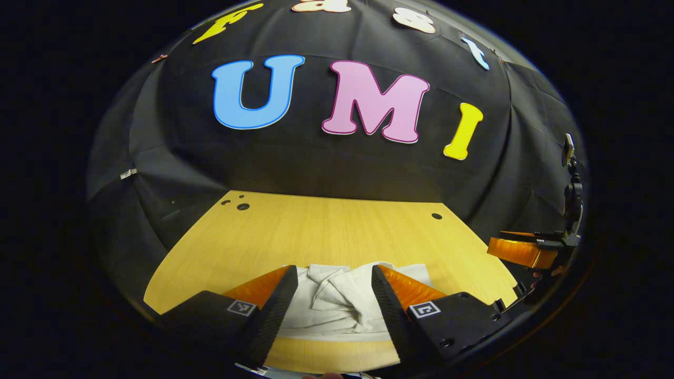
**Question:** Range to pixel (250, 259) in inches? Don't use digits.
**Answer:** fifteen inches

**Question:** How far does the camera sit from pixel (438, 281) in inches? Don't use digits.
**Answer:** fourteen inches

**Question:** How far does pixel (214, 251) sit from pixel (324, 247) in inches? Don't use digits.
**Answer:** thirteen inches

